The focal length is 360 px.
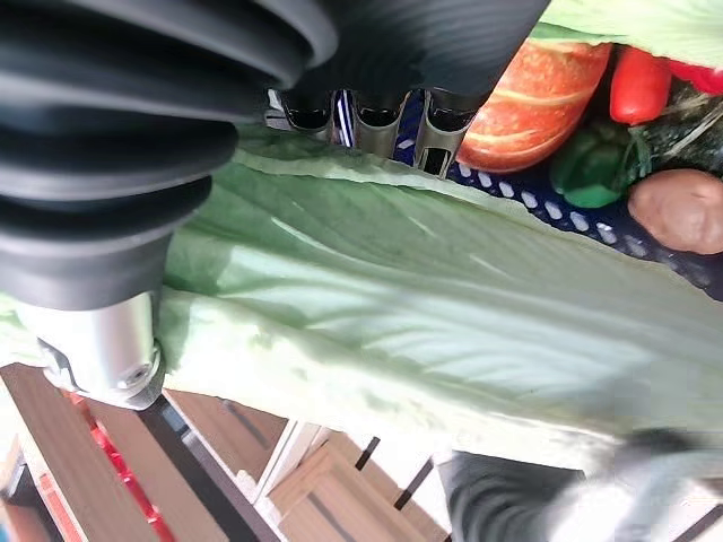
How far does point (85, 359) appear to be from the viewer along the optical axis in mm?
76

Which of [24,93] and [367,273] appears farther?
[367,273]

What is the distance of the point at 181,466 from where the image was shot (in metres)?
0.534

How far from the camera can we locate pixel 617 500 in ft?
0.418

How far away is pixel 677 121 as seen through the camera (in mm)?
332

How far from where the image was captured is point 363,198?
0.103m

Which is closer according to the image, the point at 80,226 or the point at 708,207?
the point at 80,226

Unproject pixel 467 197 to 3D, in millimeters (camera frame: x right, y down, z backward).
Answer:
(37, -27, -107)

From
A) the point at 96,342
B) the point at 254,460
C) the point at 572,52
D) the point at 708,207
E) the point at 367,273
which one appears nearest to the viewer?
the point at 96,342

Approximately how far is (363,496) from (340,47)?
603 millimetres

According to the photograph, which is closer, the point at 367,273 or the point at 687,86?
the point at 367,273

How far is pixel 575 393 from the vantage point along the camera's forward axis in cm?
10.1

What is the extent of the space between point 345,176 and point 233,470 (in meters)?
0.519

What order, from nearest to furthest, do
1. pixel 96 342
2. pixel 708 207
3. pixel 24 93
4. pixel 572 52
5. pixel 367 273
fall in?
pixel 24 93 → pixel 96 342 → pixel 367 273 → pixel 572 52 → pixel 708 207

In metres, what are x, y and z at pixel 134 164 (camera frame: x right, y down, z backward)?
(-0.028, -0.017, -0.049)

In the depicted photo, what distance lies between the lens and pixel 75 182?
4.5 cm

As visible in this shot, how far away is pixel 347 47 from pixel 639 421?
121mm

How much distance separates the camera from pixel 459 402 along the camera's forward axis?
9.9 centimetres

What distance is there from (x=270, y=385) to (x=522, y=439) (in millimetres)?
73

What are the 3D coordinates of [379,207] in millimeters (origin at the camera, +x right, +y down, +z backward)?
(10, -23, -103)

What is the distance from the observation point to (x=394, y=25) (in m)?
0.071

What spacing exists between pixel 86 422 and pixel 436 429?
624 millimetres

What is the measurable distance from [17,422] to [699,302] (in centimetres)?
74.5
